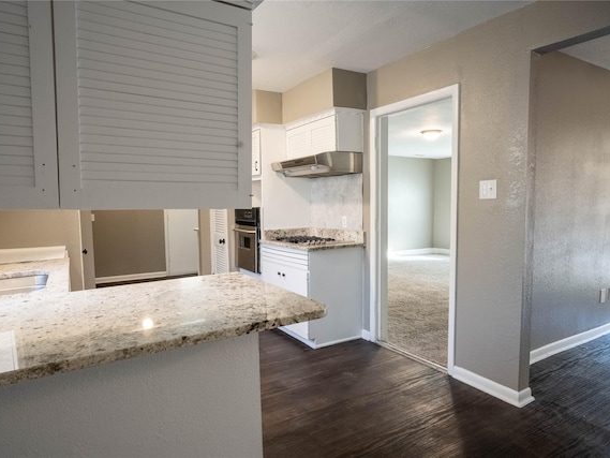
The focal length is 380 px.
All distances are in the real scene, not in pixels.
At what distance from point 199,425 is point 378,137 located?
2.77m

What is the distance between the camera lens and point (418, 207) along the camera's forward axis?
9.11m

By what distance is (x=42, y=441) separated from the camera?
38.6 inches

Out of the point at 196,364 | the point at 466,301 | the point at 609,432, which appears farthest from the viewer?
the point at 466,301

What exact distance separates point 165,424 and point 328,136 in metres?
2.72

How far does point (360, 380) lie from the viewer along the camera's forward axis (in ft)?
8.90

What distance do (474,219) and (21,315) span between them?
247cm

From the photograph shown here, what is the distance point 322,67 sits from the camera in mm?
3245

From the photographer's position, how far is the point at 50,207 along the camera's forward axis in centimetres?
103

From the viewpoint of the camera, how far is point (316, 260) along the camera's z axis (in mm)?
3288

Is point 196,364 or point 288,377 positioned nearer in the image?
point 196,364

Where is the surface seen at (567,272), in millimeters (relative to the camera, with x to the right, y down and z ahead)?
(2142, 359, 3109)

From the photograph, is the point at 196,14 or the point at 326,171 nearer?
the point at 196,14

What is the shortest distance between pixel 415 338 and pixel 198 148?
2.96 meters

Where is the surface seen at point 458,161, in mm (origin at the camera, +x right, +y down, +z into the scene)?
(1057, -465, 2626)

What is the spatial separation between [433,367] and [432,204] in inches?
275

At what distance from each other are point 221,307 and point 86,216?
3.38 meters

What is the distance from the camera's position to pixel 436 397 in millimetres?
2453

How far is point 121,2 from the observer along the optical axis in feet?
3.47

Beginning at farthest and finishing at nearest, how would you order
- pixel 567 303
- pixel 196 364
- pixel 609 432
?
1. pixel 567 303
2. pixel 609 432
3. pixel 196 364

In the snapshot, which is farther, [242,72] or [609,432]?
[609,432]

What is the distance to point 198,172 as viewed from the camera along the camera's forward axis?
3.89 feet

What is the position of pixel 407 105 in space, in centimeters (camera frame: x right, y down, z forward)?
(81, -97, 300)
